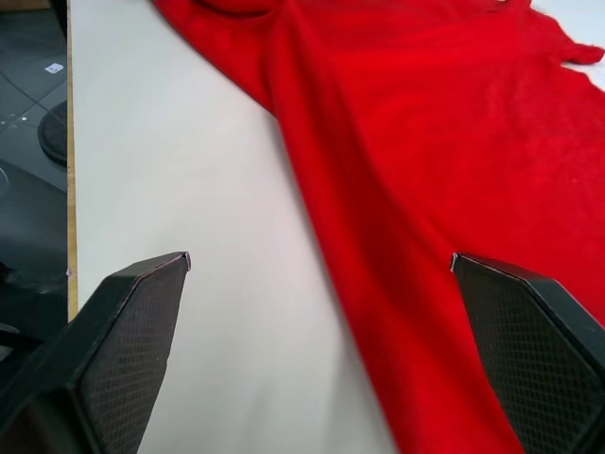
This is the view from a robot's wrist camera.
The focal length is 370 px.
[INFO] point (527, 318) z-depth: 6.9 centimetres
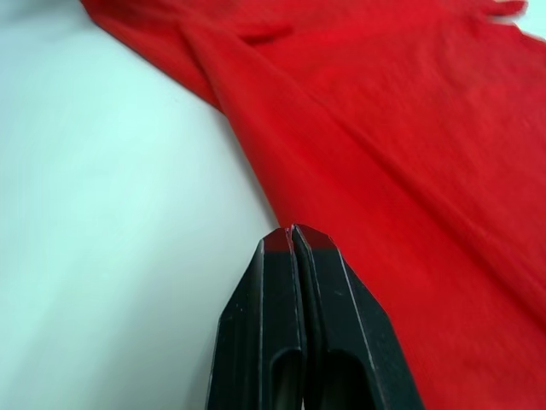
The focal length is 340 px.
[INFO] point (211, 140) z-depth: 16.5 centimetres
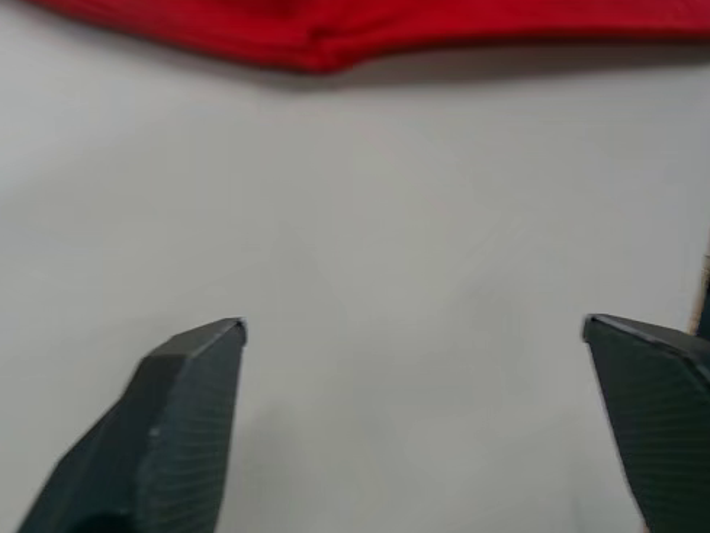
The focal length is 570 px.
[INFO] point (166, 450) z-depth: 6.3 centimetres
